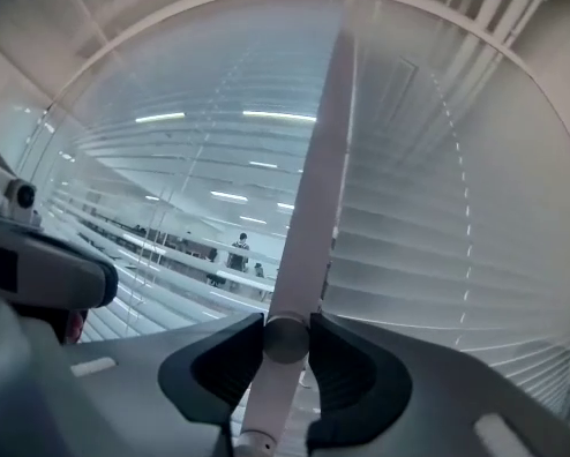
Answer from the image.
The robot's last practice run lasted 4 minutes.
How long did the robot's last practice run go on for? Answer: 4 minutes
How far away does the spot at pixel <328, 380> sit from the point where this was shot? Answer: ~8.2 cm.
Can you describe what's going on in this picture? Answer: A gripper with dark fingers is closed around a long pale bar in front of a slatted window blind. Through the gaps on the left, a large room with bright ceiling lights and a person standing in it can be seen.
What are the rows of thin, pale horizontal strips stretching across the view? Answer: They are the slats of a window blind.
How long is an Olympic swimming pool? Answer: 50 metres
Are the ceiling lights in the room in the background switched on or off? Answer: Switched on
